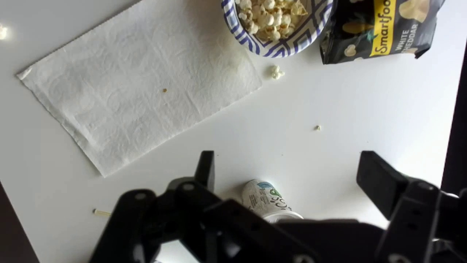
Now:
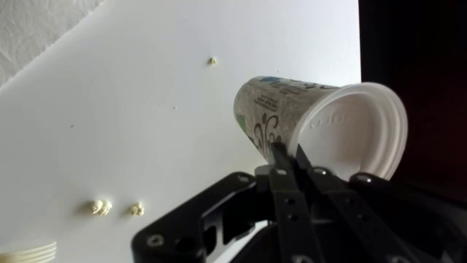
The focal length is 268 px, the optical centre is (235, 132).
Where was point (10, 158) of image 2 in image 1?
[182, 169]
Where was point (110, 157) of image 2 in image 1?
[235, 180]
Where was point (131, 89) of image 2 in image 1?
[260, 139]
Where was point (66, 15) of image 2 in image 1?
[237, 91]
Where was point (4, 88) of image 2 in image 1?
[192, 129]
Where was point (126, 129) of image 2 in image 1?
[250, 165]
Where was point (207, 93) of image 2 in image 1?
[310, 150]
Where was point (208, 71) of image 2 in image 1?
[314, 134]
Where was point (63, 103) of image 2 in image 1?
[219, 142]
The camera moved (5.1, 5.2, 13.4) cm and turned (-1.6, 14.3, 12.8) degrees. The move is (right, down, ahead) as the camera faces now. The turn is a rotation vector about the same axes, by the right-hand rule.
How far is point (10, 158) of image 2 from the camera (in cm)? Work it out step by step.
Match in image 1: (182, 169)
Lens distortion: small
With the camera's turn undone = (182, 169) rotated by (1.6, -14.3, -12.8) degrees = (118, 184)
Shift in x = 118 − 10 = 108 px
Pixels from centre = 118 − 235 = -117 px
Depth = (focal length × move right − pixels from centre × move ahead) ÷ shift = (268 × 5.1 − (-117) × 13.4) ÷ 108 = (1366.8 − (-1567.8)) ÷ 108 = 2934.6 ÷ 108 = 27.2 cm
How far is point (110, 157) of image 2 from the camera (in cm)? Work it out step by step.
Match in image 1: (235, 180)
Lens distortion: small
With the camera's turn undone = (235, 180) rotated by (1.6, -14.3, -12.8) degrees = (178, 180)
Shift in x = 178 − 110 = 68 px
Pixels from centre = 178 − 235 = -57 px
Depth = (focal length × move right − pixels from centre × move ahead) ÷ shift = (268 × 5.1 − (-57) × 13.4) ÷ 68 = (1366.8 − (-763.8)) ÷ 68 = 2130.6 ÷ 68 = 31.3 cm
